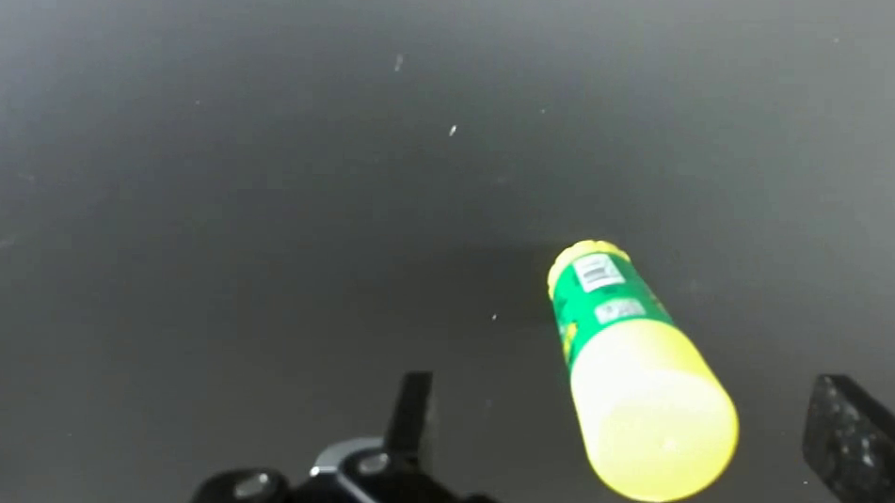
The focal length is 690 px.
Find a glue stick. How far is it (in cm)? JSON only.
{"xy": [649, 398], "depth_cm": 14.0}
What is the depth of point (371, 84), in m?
0.23
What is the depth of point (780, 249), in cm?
24.7
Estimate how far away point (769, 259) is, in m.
0.25
